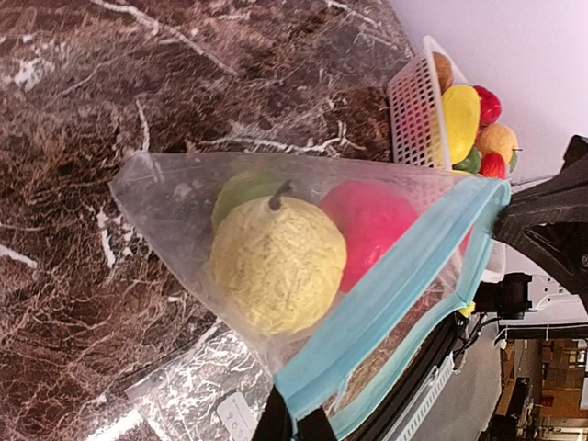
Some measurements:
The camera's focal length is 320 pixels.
Prompt: Work out how far the point at [508, 403] is from the camera's viewpoint. Measure in cm.
Response: 235.5 cm

Prompt: How far is the point at [508, 403] located from the point at [187, 404]? Measure in cm.
Response: 369.2 cm

Prompt: What distance is the point at [296, 71] from the camera at? Measure in cm.
Response: 33.7 cm

